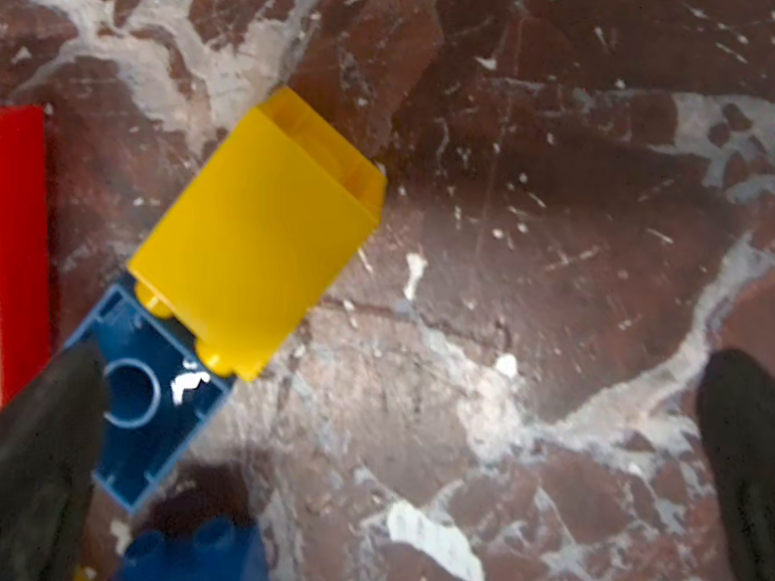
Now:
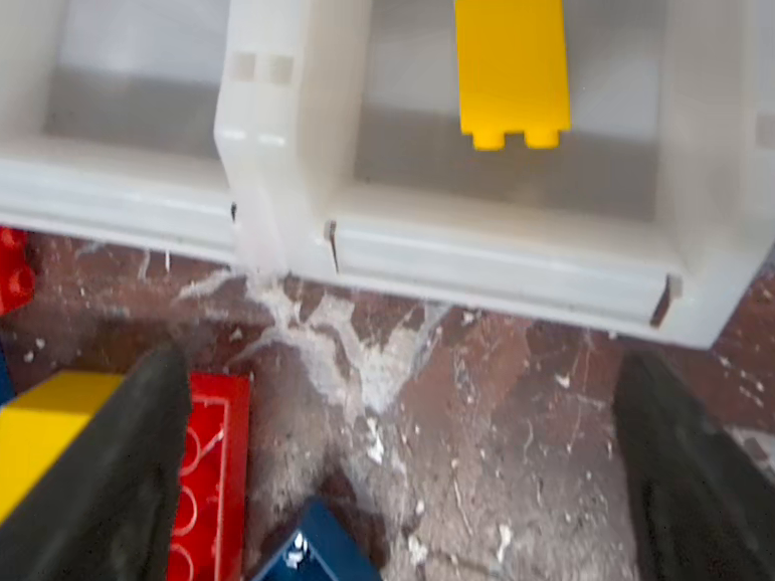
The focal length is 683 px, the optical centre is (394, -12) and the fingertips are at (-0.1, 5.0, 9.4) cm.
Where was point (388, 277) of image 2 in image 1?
out of view
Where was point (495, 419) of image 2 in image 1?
[396, 124]
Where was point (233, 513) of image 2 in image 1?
[23, 282]
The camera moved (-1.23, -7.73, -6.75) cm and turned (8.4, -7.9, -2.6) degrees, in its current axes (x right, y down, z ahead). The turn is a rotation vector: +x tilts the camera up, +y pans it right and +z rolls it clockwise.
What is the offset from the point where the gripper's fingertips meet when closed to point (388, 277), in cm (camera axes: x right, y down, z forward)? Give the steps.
In image 1: out of view, so can't triangulate
Depth ~ 19.8 cm
Right of the camera ~ -0.2 cm
Down from the camera ~ 7.9 cm
Offset = (right, down, depth) - fingertips = (-0.2, 7.9, 19.8) - (-0.1, 5.0, 9.4) = (-0.1, 2.9, 10.4) cm
If I closed now, would that point be between the fingertips? no
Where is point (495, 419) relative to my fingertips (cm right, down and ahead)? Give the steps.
In image 1: (396, 124)
Lens distortion: small, but non-square pixels can throw off triangulation
Depth ~ 22.0 cm
Right of the camera ~ 3.3 cm
Down from the camera ~ 13.0 cm
Offset = (right, down, depth) - fingertips = (3.3, 13.0, 22.0) - (-0.1, 5.0, 9.4) = (3.4, 8.0, 12.6) cm
If I closed now, would that point be between the fingertips? no
